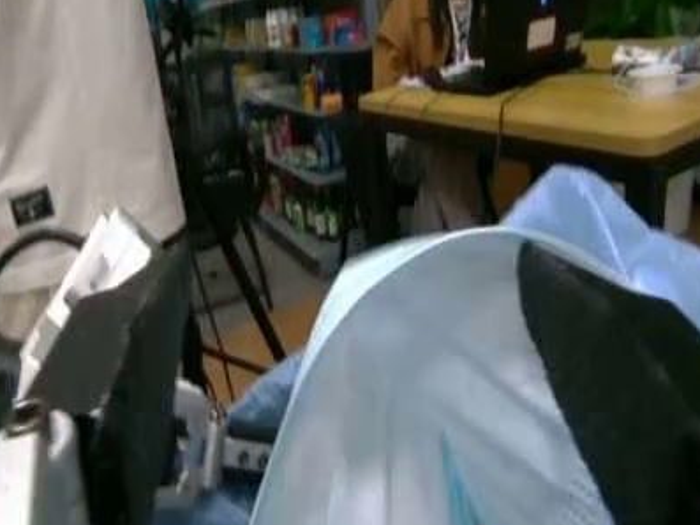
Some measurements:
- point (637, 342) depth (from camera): 0.101 meters
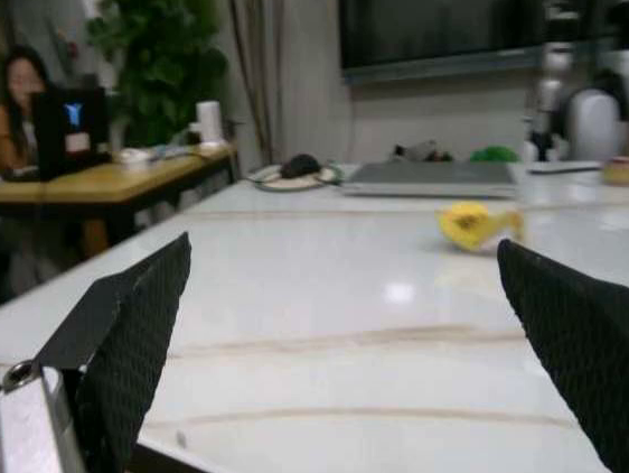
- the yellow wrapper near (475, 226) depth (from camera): 0.446 meters
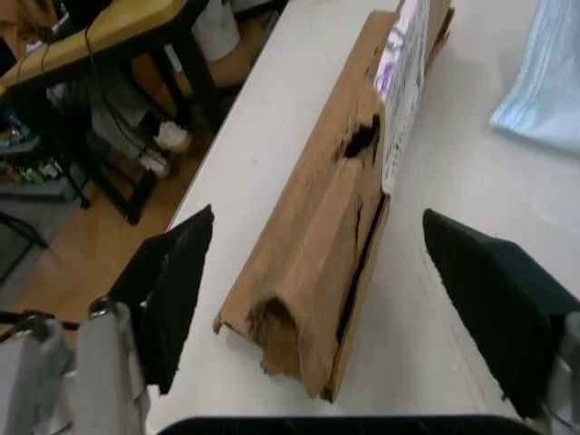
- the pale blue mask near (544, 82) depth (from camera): 0.183 meters
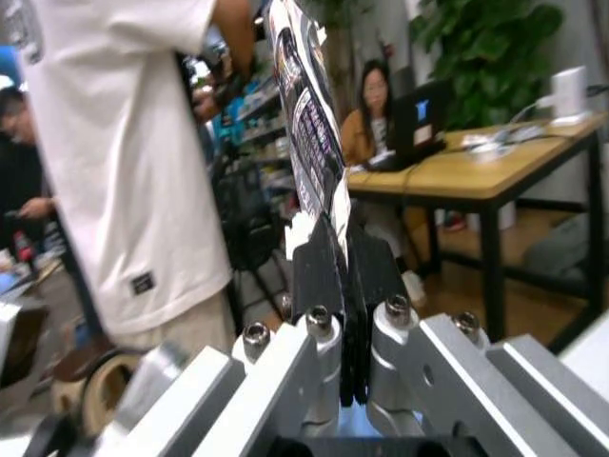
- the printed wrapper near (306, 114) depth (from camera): 0.144 meters
